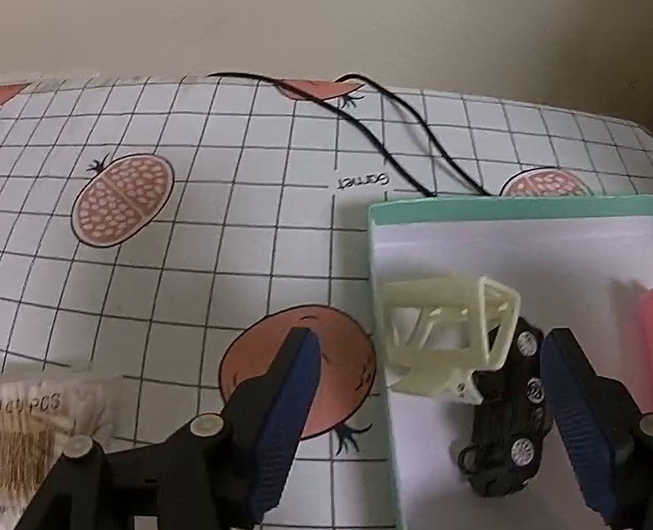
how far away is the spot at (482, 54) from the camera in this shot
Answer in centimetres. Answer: About 32.1 centimetres.
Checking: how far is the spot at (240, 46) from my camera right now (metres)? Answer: About 0.337 metres.
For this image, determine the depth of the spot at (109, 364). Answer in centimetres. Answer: The spot at (109, 364) sits about 19.8 centimetres away.
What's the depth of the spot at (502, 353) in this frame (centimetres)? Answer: Depth: 16.1 centimetres.
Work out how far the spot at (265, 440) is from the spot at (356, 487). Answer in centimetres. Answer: Roughly 10.8 centimetres.
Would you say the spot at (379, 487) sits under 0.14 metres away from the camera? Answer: nope
